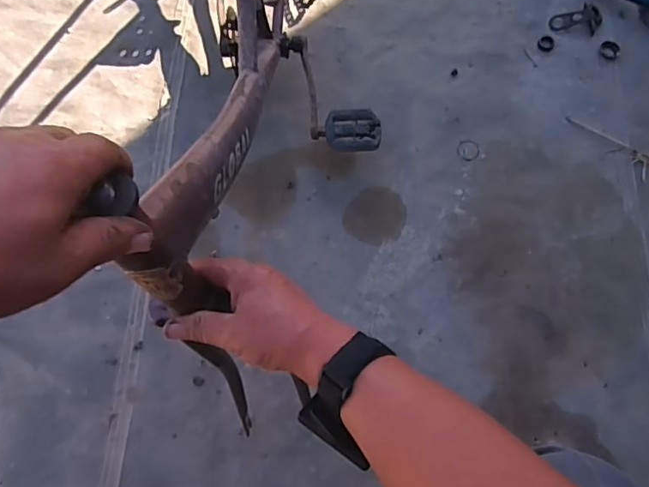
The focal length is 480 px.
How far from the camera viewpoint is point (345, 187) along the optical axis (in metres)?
0.857

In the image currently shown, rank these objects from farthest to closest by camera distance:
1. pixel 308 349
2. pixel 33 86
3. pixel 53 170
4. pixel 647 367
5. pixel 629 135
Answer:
pixel 33 86 → pixel 629 135 → pixel 647 367 → pixel 308 349 → pixel 53 170

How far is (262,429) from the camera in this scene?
75.7 cm

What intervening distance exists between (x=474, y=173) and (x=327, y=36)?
1.292 feet

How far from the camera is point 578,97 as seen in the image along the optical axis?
88.9 centimetres

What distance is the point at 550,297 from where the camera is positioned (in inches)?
30.00

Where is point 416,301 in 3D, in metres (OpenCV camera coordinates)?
(0.157, 0.095, 0.791)

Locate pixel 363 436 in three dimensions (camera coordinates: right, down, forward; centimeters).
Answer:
(2.9, 13.0, 32.7)

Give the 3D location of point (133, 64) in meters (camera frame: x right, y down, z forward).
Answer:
(-0.341, -0.330, 0.944)

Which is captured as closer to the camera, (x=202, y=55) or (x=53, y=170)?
(x=53, y=170)

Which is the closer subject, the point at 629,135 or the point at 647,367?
the point at 647,367

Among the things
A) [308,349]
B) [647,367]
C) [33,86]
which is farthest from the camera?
[33,86]

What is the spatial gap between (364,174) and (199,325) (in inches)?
20.48

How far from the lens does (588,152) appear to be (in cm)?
84.7

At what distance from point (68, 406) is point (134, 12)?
0.709 metres

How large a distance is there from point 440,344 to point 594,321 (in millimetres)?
261

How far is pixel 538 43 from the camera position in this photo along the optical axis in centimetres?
92.1

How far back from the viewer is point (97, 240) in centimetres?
26.6

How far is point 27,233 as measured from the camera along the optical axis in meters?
0.224

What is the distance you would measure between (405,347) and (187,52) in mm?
668

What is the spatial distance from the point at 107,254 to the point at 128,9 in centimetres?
87.2

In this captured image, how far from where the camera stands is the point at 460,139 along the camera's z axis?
87.2cm

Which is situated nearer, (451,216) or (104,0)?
(451,216)
